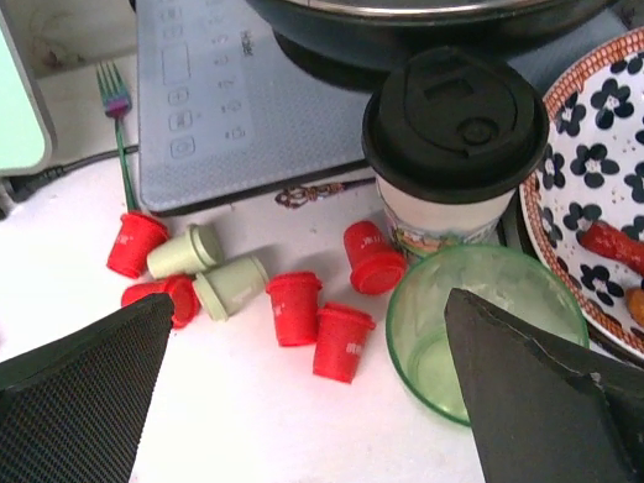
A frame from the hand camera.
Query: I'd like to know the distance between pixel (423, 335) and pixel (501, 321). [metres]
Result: 0.155 m
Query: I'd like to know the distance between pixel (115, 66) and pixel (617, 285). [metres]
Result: 0.449 m
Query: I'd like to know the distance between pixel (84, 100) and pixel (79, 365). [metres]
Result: 0.429 m
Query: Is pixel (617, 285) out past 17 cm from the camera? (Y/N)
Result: Y
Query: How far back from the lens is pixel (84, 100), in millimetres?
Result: 451 mm
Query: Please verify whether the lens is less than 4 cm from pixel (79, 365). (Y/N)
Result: N
